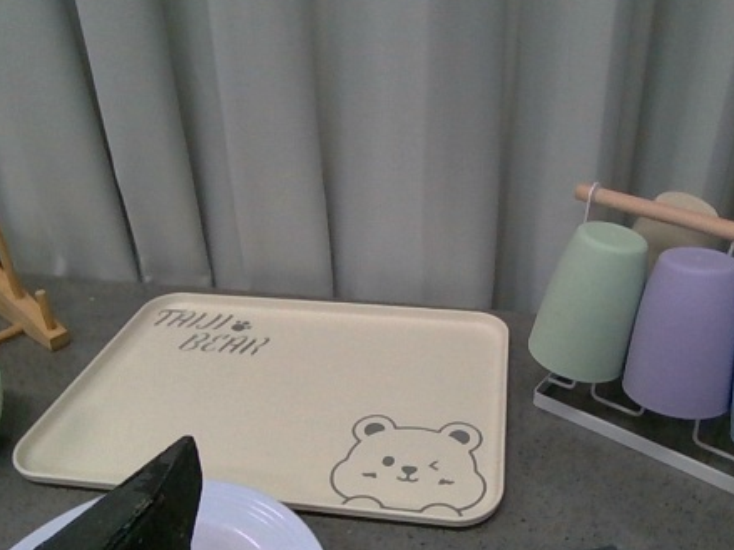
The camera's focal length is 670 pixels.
The estimated depth of the surface at (87, 19) from the camera is 0.631 m.
The estimated depth of the surface at (729, 542) from the camera is 0.426 m.
Checking the surface at (139, 308) against the surface at (166, 519), the one with less depth is the surface at (166, 519).
In camera coordinates, the surface at (194, 64) has a depth of 0.669 m.
The surface at (490, 253) appears at a camera distance of 0.691 m.
Seen from the camera, the surface at (263, 440) lies at a depth of 0.546 m.
